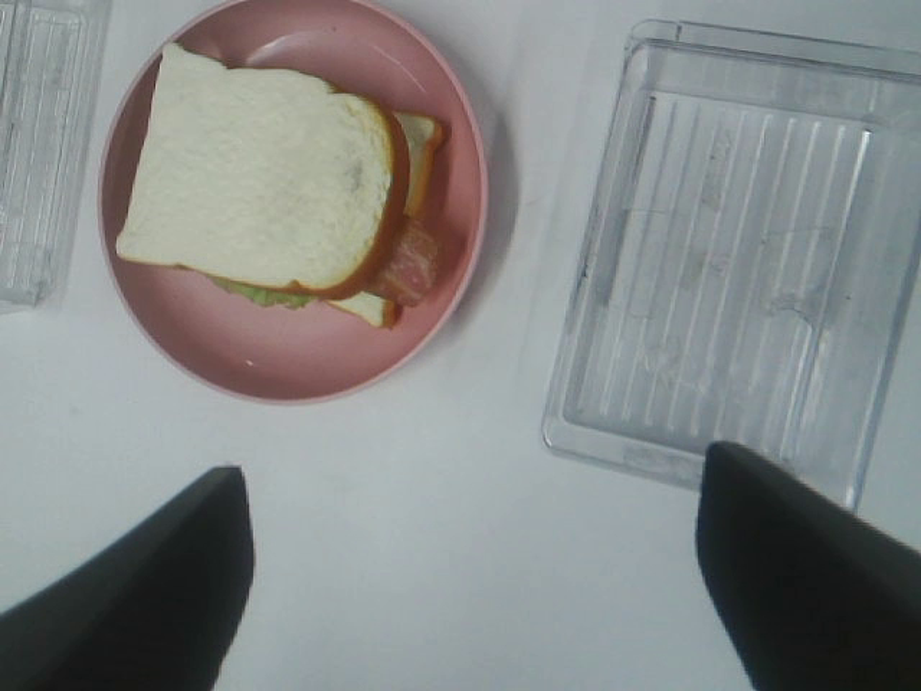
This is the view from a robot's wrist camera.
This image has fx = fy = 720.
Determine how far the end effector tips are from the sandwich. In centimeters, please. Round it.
25
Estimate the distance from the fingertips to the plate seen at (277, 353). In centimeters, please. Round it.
29
